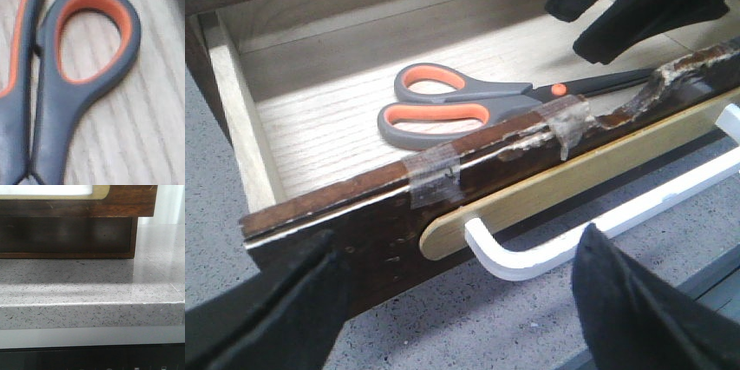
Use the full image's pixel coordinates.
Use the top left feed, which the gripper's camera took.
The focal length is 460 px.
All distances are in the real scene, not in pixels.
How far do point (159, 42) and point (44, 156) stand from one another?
8.0 centimetres

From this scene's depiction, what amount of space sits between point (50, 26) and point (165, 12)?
60mm

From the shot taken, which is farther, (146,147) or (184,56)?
(184,56)

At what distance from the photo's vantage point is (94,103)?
0.635 feet

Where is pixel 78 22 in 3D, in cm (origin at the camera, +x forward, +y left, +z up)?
(20.5, 0.6, 3.1)

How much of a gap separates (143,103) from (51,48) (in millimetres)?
46

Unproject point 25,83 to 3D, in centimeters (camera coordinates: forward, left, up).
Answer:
(17.9, 2.6, 0.4)

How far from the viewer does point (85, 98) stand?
18.5 centimetres

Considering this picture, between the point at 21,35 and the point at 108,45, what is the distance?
41 mm

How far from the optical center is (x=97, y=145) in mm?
187

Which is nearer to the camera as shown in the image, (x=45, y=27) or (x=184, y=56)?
(x=45, y=27)

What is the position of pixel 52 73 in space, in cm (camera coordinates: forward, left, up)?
(18.4, 1.6, 0.7)

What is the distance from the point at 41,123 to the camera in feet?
0.574

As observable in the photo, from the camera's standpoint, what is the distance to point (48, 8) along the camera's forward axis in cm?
20.4

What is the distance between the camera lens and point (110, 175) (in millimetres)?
184

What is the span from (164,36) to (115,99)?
0.136 feet

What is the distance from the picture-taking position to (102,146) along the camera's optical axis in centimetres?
18.8

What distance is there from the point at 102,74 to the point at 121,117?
2.0 cm

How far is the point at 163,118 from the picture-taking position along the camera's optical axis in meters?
0.201

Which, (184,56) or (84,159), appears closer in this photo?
(84,159)

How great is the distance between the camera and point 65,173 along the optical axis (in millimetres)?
178
